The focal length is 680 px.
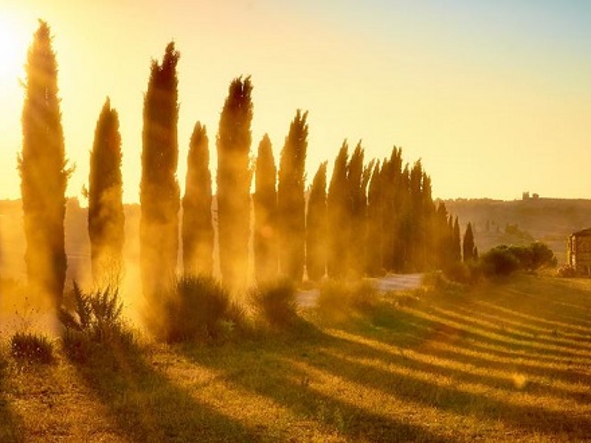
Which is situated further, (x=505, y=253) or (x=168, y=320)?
(x=505, y=253)

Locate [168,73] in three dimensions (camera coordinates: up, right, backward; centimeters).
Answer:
(503, -430, -2307)

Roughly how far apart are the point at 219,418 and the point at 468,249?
47.4m

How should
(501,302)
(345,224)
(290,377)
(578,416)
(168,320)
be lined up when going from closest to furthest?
(578,416) < (290,377) < (168,320) < (501,302) < (345,224)

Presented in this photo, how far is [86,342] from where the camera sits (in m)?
11.2

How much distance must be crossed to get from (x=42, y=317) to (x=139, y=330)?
559 cm

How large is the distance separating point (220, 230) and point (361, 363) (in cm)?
1554

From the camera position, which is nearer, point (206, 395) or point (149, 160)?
point (206, 395)

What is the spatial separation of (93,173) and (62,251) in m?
2.82

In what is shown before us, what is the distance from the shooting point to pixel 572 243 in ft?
219

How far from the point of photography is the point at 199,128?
85.1 feet

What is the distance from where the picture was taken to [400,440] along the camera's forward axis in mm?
7208

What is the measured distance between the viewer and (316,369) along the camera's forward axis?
11.2 meters

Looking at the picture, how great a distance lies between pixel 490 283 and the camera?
34200 millimetres

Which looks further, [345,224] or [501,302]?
[345,224]

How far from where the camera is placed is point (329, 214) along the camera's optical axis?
35.4 m

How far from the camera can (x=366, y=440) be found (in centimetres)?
716

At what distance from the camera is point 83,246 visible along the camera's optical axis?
209 feet

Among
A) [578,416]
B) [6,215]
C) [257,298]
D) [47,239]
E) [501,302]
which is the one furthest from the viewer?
[6,215]

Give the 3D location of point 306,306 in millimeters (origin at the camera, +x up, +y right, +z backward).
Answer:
(-2484, 335, -19701)

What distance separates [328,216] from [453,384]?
25019 millimetres

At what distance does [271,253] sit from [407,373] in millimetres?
18993

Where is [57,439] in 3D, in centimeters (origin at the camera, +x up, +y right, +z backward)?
(-221, -241, -692)
